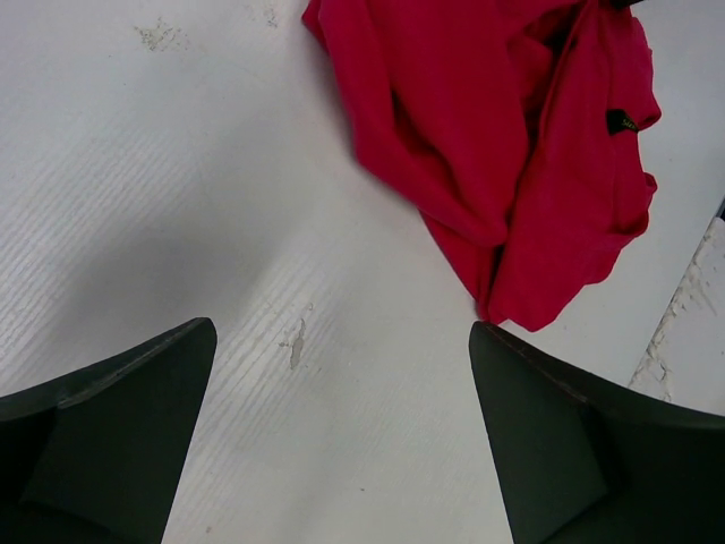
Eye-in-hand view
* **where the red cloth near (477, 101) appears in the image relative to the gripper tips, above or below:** Above.
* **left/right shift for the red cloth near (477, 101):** 7.1 cm right.
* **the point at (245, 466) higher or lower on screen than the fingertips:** Lower.
